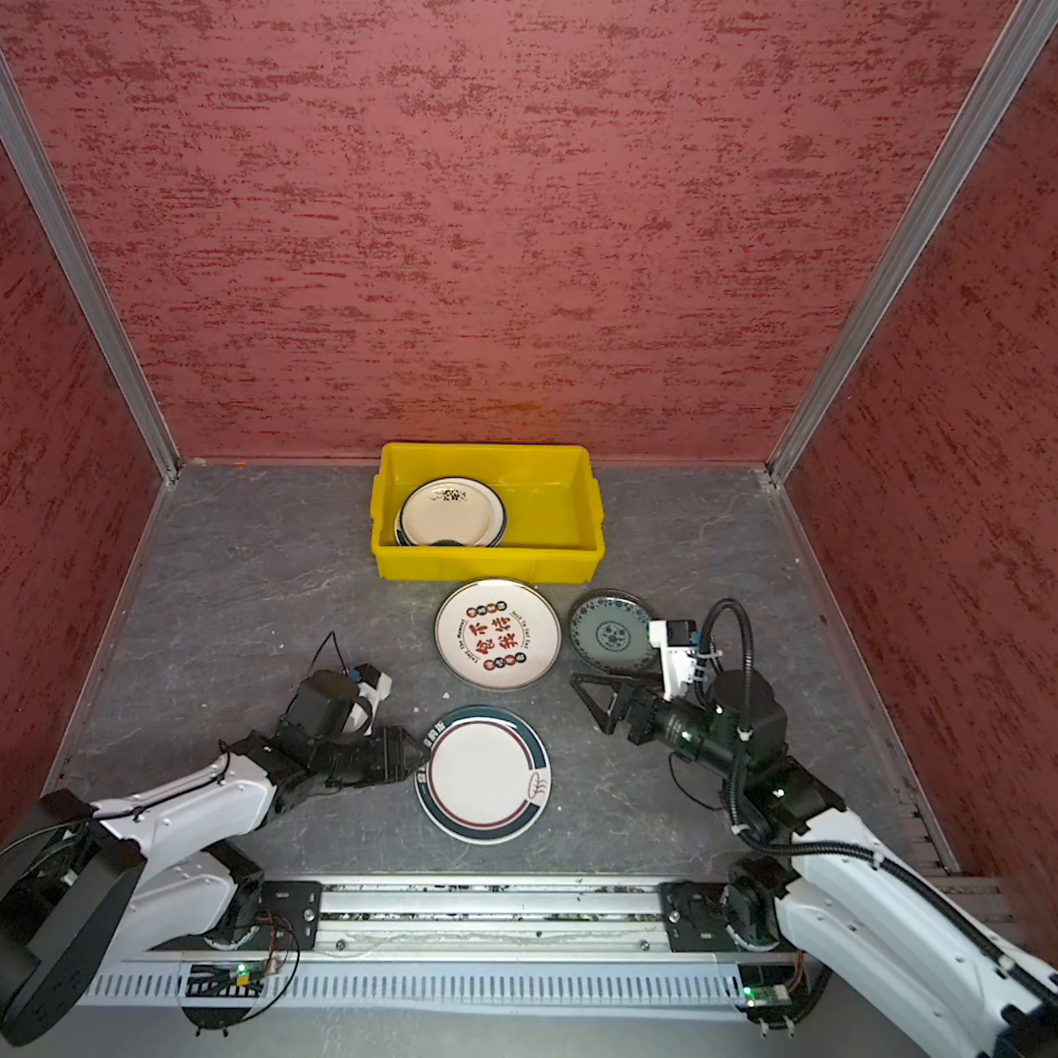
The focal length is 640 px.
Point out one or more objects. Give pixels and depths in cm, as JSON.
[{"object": "small teal patterned plate", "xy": [608, 631], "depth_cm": 101.0}, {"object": "large white plate green rim", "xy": [488, 778], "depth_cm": 85.6}, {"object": "cream plate dark brush mark", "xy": [438, 510], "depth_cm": 111.2}, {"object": "white plate red characters", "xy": [499, 634], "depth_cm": 100.4}, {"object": "yellow plastic bin", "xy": [555, 510], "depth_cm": 115.0}, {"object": "aluminium mounting rail", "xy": [327, 947], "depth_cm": 74.1}]
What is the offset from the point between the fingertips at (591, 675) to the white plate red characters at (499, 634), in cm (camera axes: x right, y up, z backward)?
-10.0, 1.9, -19.6
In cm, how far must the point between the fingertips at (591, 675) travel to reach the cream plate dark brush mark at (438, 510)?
42.1
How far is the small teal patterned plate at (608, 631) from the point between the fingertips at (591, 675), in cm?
21.6
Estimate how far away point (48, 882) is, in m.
0.467
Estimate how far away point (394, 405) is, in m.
1.175
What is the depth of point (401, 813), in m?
0.831
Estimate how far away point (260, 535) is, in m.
1.132
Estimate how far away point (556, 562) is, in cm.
102.0
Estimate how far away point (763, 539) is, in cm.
115.1
